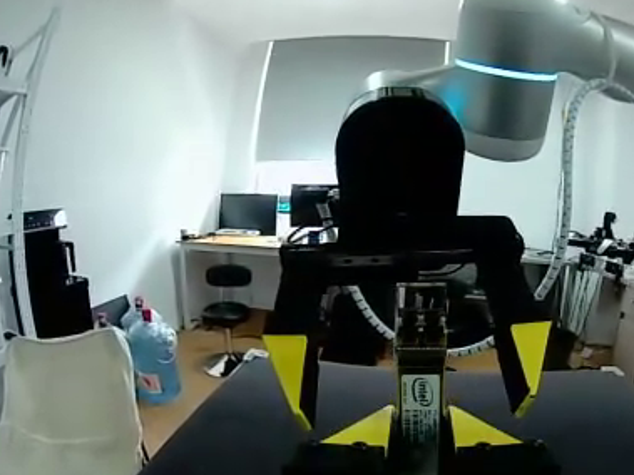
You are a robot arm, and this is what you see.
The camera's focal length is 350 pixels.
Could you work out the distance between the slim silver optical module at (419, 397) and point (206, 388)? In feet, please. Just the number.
6.8
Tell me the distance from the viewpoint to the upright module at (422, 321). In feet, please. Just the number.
0.3
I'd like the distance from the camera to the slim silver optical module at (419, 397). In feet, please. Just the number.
0.3
